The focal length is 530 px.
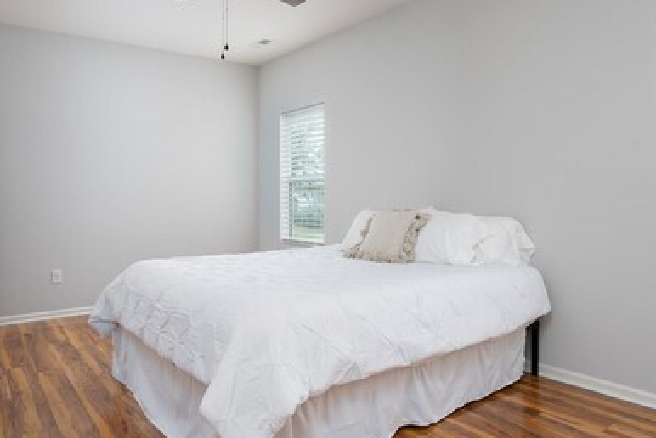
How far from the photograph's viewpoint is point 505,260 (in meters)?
3.20

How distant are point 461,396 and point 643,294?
1.11 meters

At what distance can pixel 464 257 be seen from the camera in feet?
10.5

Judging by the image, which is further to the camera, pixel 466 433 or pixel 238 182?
pixel 238 182

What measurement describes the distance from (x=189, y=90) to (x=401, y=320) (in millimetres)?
4257

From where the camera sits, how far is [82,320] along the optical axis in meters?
5.14

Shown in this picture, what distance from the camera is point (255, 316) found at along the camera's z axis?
6.86 feet

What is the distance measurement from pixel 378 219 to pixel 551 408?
5.36 ft

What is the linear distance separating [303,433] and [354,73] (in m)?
3.37

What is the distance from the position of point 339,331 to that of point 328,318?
7 centimetres

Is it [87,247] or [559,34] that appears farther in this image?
[87,247]

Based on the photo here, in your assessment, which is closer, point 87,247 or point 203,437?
point 203,437

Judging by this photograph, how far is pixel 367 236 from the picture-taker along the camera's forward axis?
145 inches

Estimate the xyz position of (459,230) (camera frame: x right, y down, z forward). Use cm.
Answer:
(85, 7, 331)

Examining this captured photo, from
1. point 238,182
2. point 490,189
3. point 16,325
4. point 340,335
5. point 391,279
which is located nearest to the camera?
point 340,335

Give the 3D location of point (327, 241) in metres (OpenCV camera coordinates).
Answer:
(0.01, 0.22, 5.22)

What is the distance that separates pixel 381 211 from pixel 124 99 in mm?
3042

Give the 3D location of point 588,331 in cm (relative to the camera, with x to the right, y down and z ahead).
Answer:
(152, 66, 298)

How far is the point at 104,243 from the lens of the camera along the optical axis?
5424 mm

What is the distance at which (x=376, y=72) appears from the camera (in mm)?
4490

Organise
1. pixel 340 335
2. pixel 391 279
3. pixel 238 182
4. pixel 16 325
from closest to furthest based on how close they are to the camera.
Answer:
pixel 340 335 → pixel 391 279 → pixel 16 325 → pixel 238 182

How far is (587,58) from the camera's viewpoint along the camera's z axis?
2908 millimetres

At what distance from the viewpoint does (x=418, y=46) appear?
4.05m
